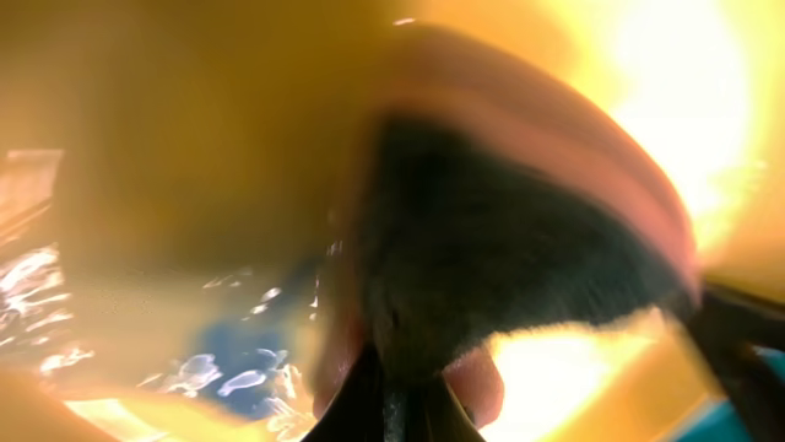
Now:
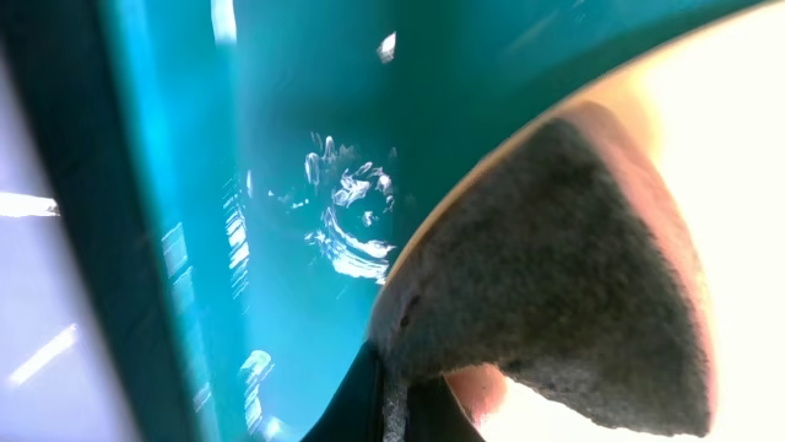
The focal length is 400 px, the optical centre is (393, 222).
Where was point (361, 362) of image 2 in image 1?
on the gripper
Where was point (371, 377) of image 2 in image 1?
on the gripper
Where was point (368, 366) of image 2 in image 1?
on the gripper
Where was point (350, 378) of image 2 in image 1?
on the gripper
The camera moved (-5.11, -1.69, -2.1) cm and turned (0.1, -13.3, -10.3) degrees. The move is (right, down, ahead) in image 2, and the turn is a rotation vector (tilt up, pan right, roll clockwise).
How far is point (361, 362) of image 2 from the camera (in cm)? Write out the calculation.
Match in image 1: it moves with the camera, so can't triangulate
Estimated depth ≈ 8.1 cm
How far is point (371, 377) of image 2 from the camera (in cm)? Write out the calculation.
Match in image 1: it moves with the camera, so can't triangulate
Estimated depth ≈ 7.4 cm
